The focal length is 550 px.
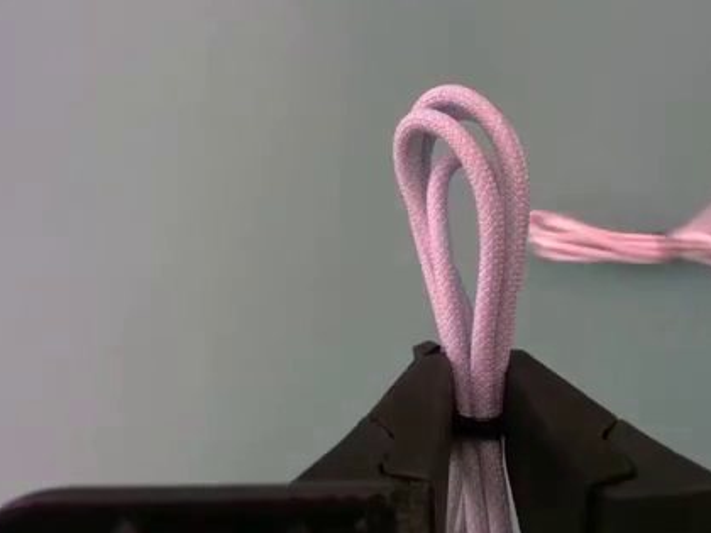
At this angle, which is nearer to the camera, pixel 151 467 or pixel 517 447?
pixel 517 447

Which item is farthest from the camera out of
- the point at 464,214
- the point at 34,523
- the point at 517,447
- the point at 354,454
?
the point at 464,214

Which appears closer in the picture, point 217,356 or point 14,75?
point 217,356

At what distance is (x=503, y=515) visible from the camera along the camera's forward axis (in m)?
0.091

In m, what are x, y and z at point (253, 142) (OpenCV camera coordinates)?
(-0.054, -0.066, 0.305)

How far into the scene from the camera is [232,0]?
0.332 meters

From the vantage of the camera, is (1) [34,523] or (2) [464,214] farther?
(2) [464,214]

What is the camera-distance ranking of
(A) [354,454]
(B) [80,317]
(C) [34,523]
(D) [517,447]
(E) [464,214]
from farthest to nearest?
1. (B) [80,317]
2. (E) [464,214]
3. (D) [517,447]
4. (A) [354,454]
5. (C) [34,523]

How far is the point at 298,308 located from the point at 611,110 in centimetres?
17.8

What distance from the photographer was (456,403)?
0.311ft

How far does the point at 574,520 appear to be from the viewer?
0.063 metres

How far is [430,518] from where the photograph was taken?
0.060 m

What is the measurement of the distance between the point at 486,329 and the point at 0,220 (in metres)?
0.348

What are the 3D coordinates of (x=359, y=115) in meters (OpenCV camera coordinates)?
(0.003, -0.078, 0.288)

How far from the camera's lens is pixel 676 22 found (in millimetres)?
245

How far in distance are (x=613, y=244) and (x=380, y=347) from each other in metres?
0.115

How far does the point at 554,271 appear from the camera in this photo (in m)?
0.239

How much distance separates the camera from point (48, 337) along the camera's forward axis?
1.053 feet

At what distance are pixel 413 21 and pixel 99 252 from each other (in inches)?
8.39

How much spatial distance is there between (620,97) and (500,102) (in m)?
0.057

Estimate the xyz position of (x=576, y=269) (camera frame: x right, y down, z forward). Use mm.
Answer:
(99, 1, 236)

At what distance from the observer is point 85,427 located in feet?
0.987

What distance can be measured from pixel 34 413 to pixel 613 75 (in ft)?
1.131
